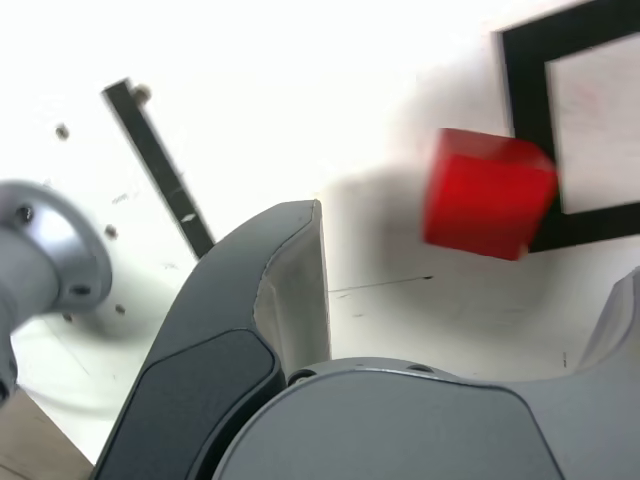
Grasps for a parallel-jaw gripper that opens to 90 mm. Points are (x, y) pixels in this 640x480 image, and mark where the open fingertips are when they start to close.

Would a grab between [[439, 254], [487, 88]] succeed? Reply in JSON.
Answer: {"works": true}

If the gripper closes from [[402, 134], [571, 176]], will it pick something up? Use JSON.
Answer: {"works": true}

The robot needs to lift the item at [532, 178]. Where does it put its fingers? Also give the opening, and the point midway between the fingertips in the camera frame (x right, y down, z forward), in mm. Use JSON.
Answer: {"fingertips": [[459, 254], [505, 93]], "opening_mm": 74, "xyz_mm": [71, -25, 170]}

